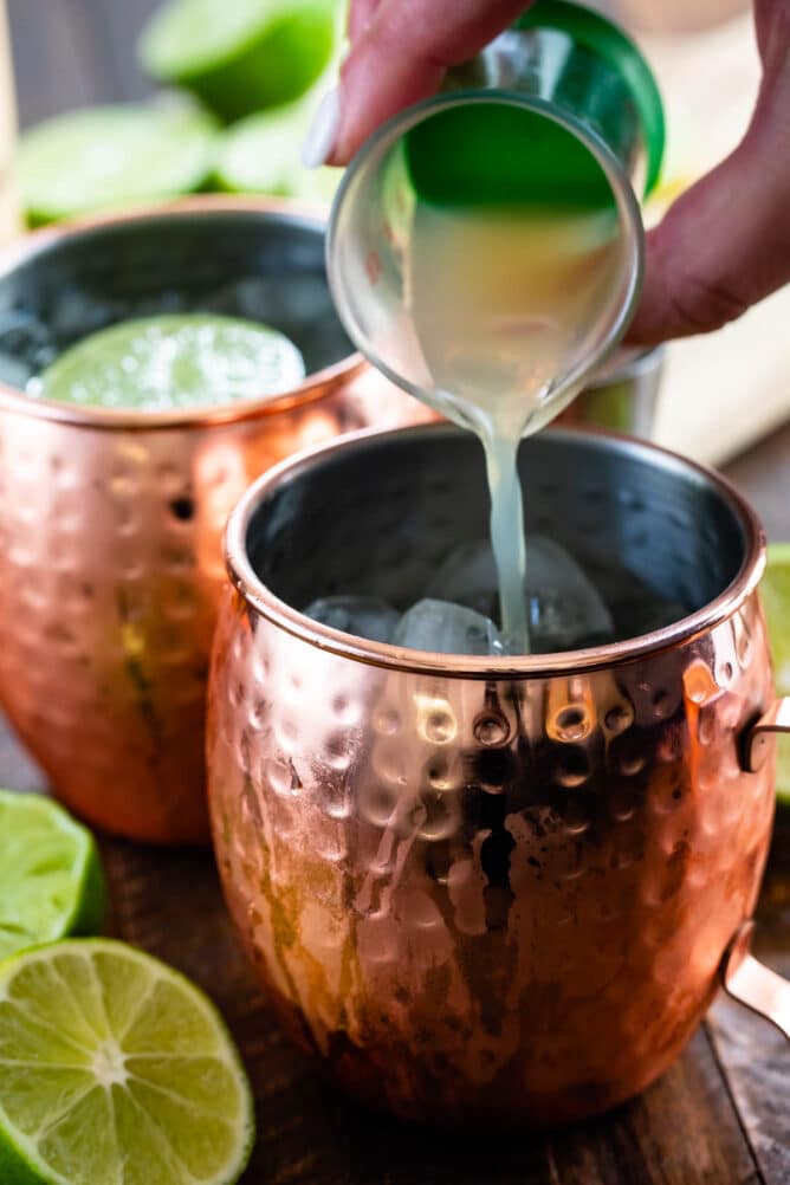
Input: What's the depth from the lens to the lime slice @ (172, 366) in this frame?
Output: 407 mm.
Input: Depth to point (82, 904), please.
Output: 371 mm.
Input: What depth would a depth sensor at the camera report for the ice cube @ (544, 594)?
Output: 361 mm.
